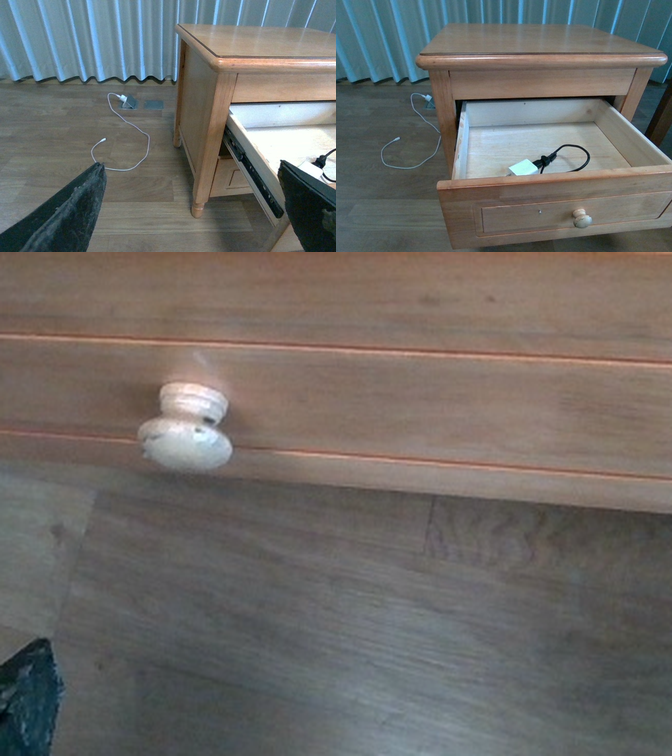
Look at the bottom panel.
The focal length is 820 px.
jaw tips to the knob near (x=188, y=427) forward along the approach axis: 4 in
the knob near (x=188, y=427) left/right of gripper: left
